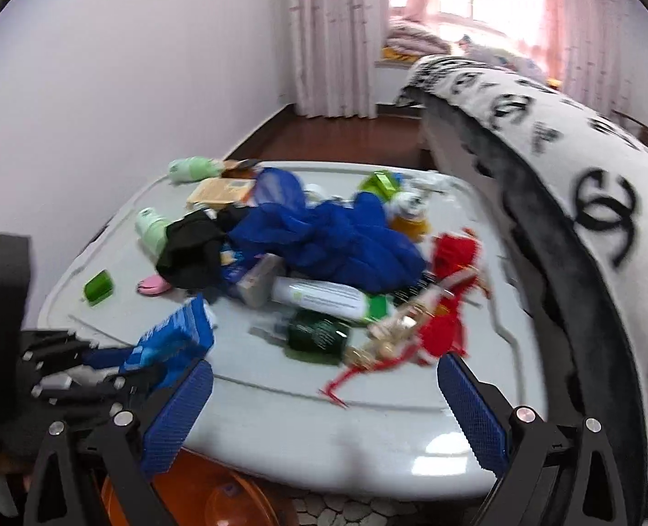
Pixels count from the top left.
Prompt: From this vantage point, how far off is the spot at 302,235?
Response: 21 centimeters

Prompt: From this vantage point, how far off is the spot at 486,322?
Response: 24 centimeters

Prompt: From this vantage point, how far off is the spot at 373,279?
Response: 25 centimeters

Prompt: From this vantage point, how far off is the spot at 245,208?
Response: 28 centimeters

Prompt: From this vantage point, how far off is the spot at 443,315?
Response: 23 centimeters

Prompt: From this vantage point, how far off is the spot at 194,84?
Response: 87 centimeters

